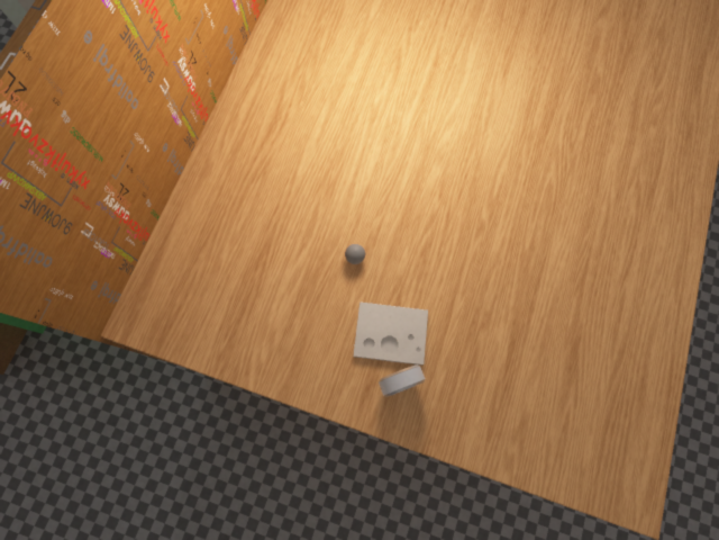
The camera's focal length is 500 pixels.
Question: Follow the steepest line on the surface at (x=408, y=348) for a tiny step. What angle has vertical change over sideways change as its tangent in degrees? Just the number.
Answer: 0

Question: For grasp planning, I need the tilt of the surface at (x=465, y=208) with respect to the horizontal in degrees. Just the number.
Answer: 0

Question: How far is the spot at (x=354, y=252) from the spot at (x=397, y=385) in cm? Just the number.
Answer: 28.0

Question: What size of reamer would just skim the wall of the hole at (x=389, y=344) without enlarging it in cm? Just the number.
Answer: 3.6

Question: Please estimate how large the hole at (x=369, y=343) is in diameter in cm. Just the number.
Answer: 2.2

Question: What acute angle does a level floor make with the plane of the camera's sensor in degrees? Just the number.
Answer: 16

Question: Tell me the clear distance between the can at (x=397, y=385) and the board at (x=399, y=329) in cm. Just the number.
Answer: 1.1

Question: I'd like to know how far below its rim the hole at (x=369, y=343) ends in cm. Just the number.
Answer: 0.8

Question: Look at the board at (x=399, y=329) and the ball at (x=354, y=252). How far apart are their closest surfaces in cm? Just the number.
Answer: 7.9

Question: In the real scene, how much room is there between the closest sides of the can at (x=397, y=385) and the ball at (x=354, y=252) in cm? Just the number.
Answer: 23.5

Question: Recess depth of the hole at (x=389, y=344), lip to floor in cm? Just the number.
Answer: 0.9

